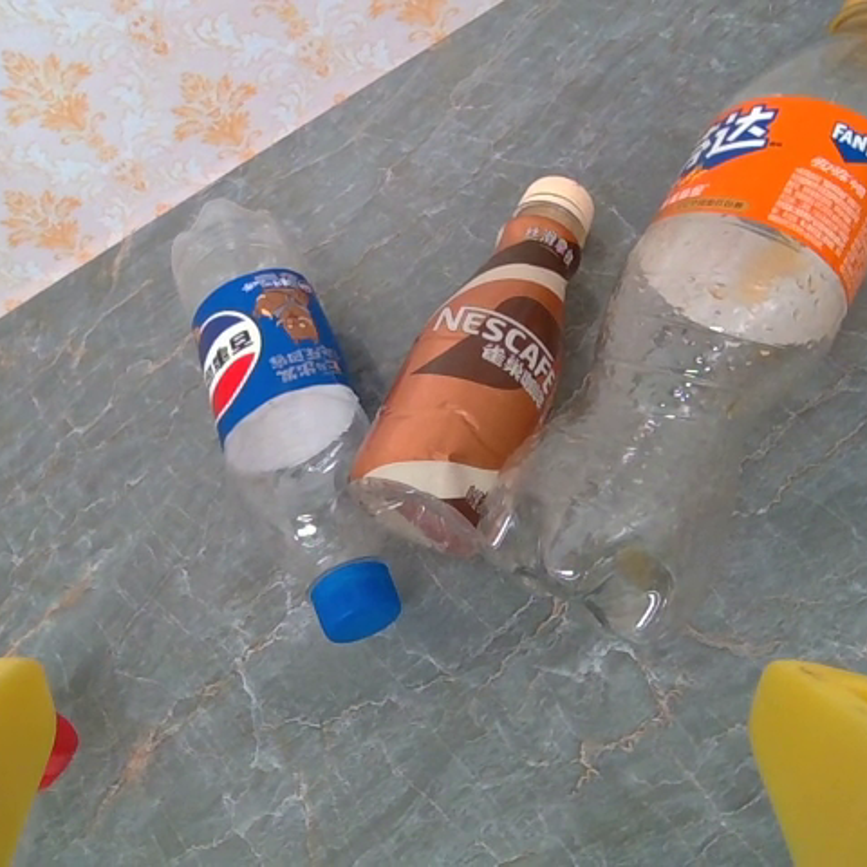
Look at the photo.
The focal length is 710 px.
1. Picture this frame reflected across its vertical center line. On which side of the blue-capped bottle @ (286, 405), left or right, does the orange-label bottle @ (799, 167) land?
a: left
b: right
a: left
2. If a tool sweeps the brown bottle @ (474, 389) leftward in the camera image, does the brown bottle @ (474, 389) get closer to the blue-capped bottle @ (286, 405)?
a: no
b: yes
b: yes
3. Turn this picture upside down. Is the orange-label bottle @ (799, 167) then on the right or left of the brown bottle @ (474, 389)?
a: left
b: right
a: left
4. If a scanner read this picture from top to bottom, which of the blue-capped bottle @ (286, 405) or the orange-label bottle @ (799, 167) would get scanned last?
a: the orange-label bottle
b: the blue-capped bottle
b: the blue-capped bottle
